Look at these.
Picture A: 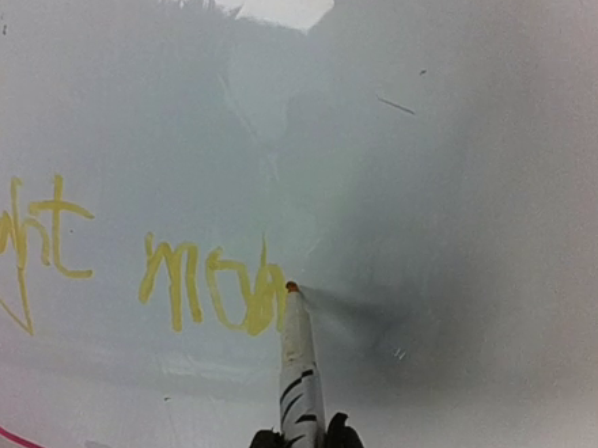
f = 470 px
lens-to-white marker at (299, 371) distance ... 11 centimeters
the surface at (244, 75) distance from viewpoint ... 12 centimeters
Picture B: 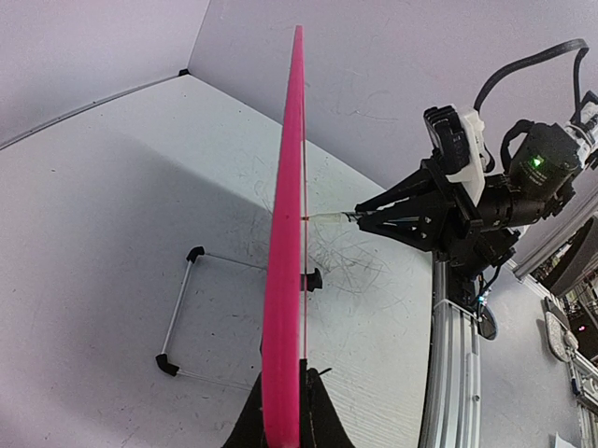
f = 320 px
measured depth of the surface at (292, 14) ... 61 centimeters
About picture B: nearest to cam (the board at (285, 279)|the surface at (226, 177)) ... The board at (285, 279)
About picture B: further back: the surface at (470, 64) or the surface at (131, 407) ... The surface at (470, 64)
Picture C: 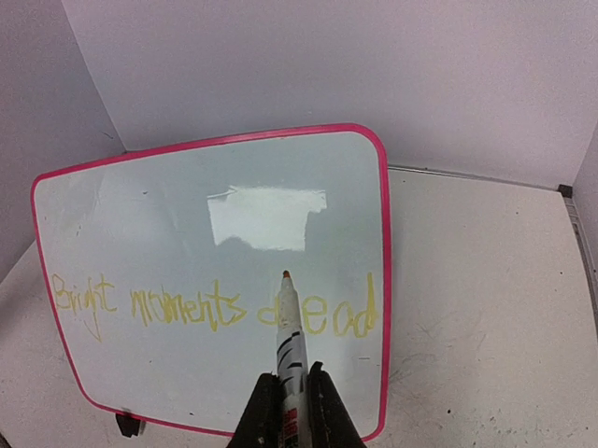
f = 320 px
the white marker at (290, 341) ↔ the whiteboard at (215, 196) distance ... 16 centimeters
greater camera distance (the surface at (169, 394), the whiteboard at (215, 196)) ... The surface at (169, 394)
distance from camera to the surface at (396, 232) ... 46 centimeters
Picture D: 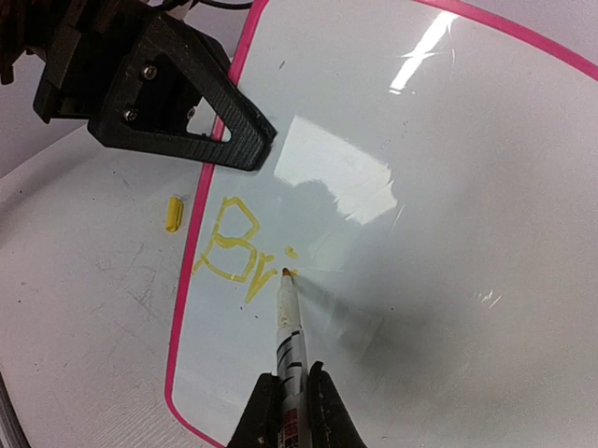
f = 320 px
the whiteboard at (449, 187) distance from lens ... 11 centimeters
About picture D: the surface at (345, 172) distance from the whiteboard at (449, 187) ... 4 centimeters
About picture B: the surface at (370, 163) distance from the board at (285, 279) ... 71 centimeters
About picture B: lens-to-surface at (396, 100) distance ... 64 centimeters
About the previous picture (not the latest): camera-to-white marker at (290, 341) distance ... 11 centimeters
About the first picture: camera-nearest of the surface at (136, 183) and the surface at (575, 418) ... The surface at (136, 183)
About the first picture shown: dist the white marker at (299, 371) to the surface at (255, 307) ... 5 centimeters
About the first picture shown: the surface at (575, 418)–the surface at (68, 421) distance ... 24 centimeters
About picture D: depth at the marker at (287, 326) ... 11 centimeters
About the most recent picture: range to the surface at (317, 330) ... 14 centimeters
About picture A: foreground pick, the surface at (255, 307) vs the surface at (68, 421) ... The surface at (255, 307)
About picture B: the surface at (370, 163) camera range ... 73 centimeters
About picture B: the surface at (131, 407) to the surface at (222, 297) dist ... 17 centimeters
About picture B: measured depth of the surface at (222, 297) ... 36 centimeters
